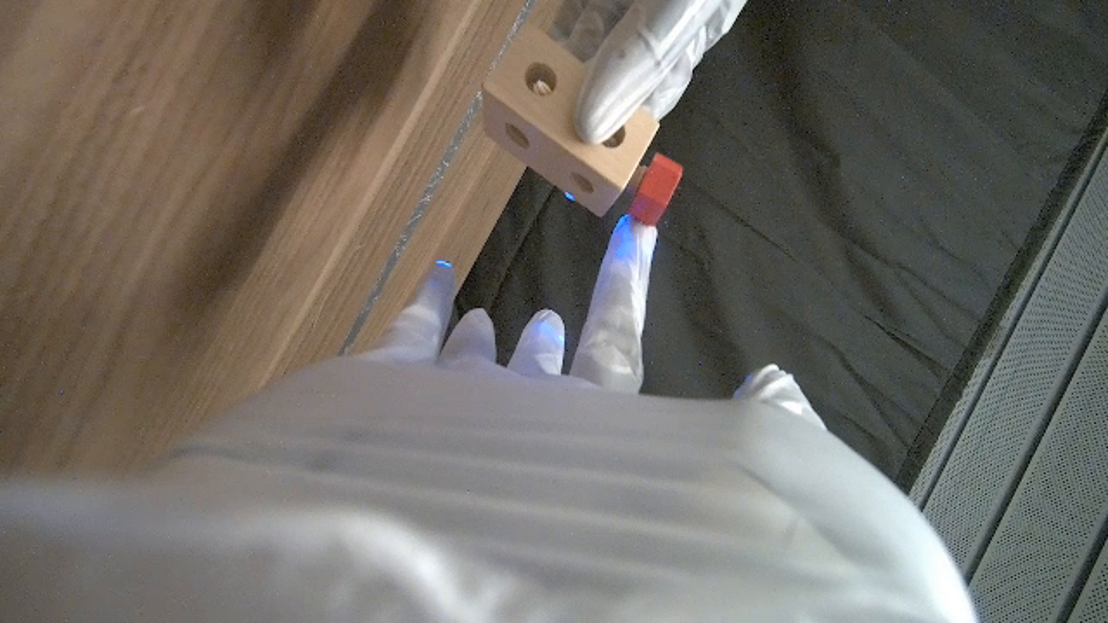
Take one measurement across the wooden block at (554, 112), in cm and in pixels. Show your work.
Actual span ≈ 5.1 cm
Edge pixels: (495, 69), (633, 171)
Span in pixels = √((633 - 495)² + (171 - 69)²) = 172 px
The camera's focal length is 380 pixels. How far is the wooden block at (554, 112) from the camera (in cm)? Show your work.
Depth = focal length · actual span / span in pixels = 380 · 5.1 / 172 = 11.3 cm
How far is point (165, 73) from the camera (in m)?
0.14
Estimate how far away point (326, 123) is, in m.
0.22
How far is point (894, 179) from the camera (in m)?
0.64
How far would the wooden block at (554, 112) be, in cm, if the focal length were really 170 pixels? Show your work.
Depth = focal length · actual span / span in pixels = 170 · 5.1 / 172 = 5.0 cm
